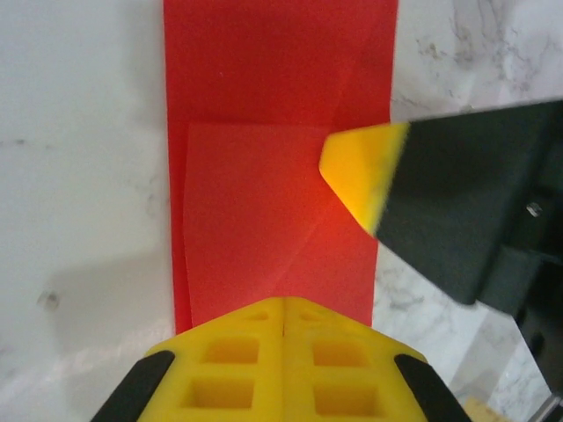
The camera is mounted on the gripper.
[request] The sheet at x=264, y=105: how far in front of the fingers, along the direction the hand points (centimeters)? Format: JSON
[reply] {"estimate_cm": 5.0}
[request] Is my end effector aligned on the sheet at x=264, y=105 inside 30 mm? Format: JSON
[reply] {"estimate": false}
